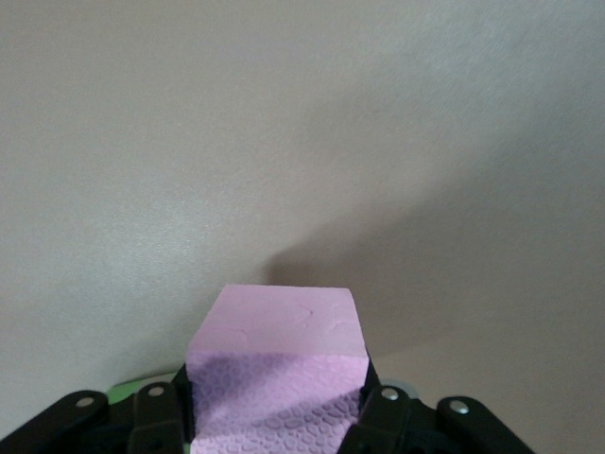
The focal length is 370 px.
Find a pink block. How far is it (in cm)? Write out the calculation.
Position in the image: (278, 359)
Edge pixels: (187, 369), (366, 369)
Span in pixels = 366 - 187 = 179 px
Physical span ≈ 5.9 cm
Depth = focal length × physical span / span in pixels = 370 × 5.9 / 179 = 12.2 cm
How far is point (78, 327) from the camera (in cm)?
21.9
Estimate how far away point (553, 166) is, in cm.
19.1
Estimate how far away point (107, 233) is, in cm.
20.8
